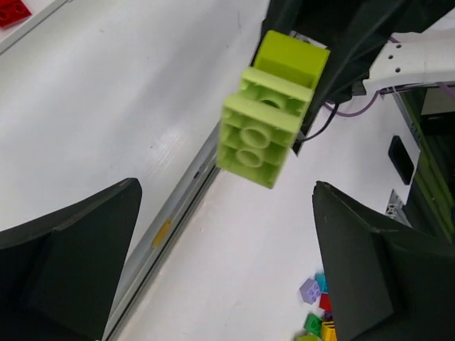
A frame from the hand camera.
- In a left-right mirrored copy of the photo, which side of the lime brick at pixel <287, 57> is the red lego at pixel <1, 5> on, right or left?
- right
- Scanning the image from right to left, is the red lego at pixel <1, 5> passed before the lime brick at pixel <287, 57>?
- no
